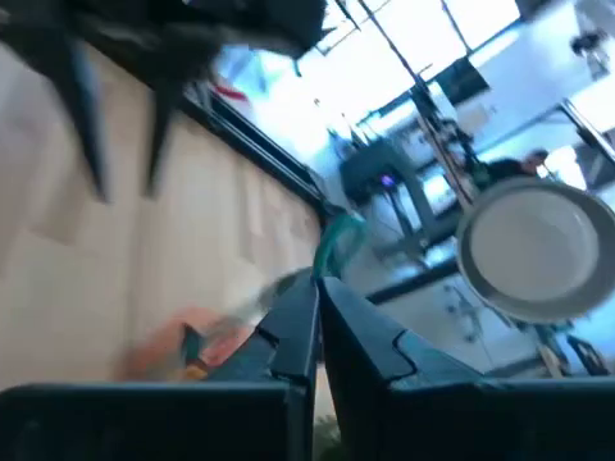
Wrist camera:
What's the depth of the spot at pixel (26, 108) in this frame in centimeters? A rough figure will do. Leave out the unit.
35
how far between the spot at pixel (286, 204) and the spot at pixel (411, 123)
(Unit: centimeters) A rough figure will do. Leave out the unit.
359
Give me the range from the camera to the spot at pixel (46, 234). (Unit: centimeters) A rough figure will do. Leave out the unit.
31
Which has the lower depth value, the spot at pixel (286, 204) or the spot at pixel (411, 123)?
spot at pixel (286, 204)
